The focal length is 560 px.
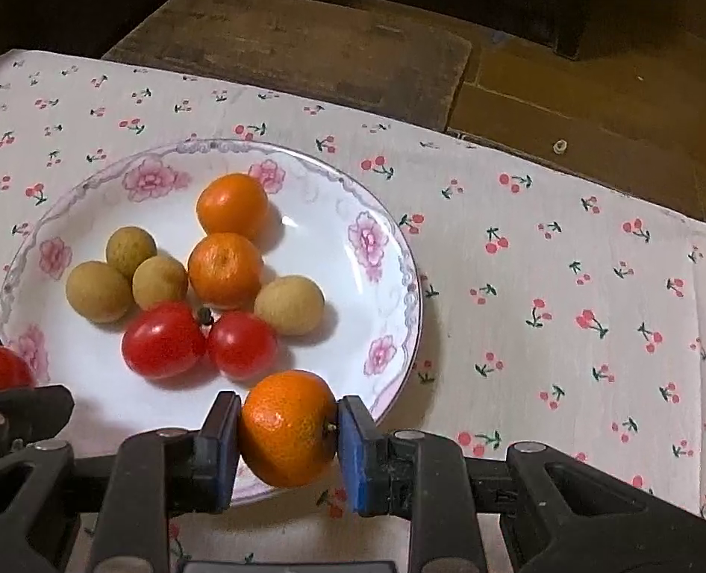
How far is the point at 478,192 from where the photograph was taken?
0.31 metres

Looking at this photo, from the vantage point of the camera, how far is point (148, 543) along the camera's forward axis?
6.1 cm

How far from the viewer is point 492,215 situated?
0.30 metres

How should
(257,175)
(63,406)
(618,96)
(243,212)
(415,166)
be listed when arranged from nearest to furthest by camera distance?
(63,406), (243,212), (257,175), (415,166), (618,96)

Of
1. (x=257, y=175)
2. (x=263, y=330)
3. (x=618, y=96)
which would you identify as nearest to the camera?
(x=263, y=330)

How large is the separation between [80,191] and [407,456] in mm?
222

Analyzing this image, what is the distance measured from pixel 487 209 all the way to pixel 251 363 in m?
0.16

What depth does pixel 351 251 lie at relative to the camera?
265 mm

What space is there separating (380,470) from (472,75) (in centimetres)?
84.7

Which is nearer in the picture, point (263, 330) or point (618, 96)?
point (263, 330)

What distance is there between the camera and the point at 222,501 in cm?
9.6

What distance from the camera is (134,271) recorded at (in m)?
0.24

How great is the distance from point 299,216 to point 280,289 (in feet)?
0.19

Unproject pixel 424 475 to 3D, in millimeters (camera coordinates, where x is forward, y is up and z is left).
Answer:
(87, -31, -12)

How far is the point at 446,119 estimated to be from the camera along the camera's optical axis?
0.37 metres

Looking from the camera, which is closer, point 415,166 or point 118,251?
point 118,251

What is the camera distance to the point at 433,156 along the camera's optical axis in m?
0.32

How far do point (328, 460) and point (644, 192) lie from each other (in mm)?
762

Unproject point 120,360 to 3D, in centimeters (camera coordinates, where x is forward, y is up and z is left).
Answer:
(23.2, -3.4, 10.3)

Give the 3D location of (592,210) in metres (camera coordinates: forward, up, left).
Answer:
(0.306, 0.044, -0.143)

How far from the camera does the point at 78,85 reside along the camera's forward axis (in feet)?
1.14

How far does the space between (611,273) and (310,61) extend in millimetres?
262

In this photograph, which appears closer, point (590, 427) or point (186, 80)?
point (590, 427)
